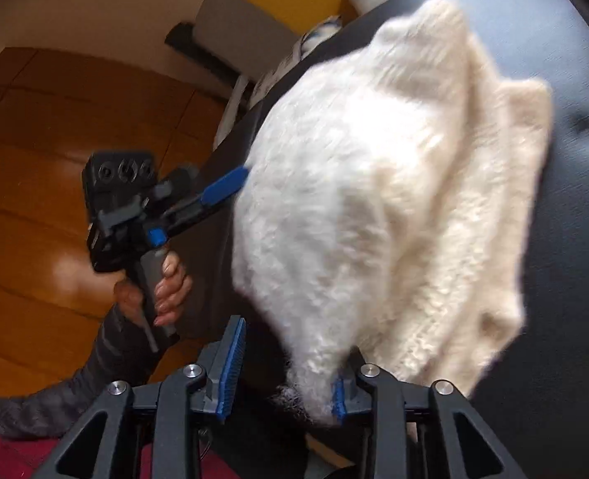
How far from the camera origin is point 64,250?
89.5cm

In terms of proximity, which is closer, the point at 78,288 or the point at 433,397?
the point at 433,397

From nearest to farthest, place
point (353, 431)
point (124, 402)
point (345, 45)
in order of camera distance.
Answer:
point (124, 402) → point (353, 431) → point (345, 45)

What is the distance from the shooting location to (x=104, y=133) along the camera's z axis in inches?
40.50

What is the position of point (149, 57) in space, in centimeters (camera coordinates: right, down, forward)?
(-91.4, -122.2, 114.7)

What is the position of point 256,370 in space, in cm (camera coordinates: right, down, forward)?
(-4.3, 15.4, 26.9)

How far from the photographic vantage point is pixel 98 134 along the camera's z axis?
39.80 inches

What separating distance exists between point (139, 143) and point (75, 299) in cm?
91.4

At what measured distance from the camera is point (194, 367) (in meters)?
0.078

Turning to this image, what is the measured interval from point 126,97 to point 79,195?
64.4 cm

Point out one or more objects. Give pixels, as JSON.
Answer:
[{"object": "sweater", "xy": [388, 179]}]

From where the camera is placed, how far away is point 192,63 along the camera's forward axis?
128.2cm

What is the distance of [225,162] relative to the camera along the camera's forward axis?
690 millimetres

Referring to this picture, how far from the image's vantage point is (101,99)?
100.0cm

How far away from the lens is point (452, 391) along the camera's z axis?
64mm

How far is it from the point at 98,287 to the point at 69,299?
0.187m

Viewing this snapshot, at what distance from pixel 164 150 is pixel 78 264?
2.561 ft

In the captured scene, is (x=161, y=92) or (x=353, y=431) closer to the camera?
(x=353, y=431)
